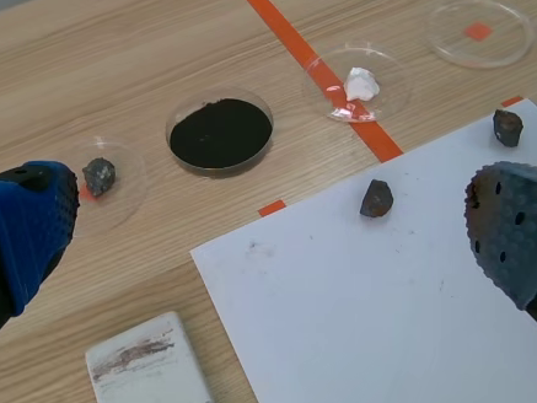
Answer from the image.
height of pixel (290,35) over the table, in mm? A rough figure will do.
around 0 millimeters

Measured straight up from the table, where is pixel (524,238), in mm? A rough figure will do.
around 218 millimeters

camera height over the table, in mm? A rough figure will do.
around 304 millimeters

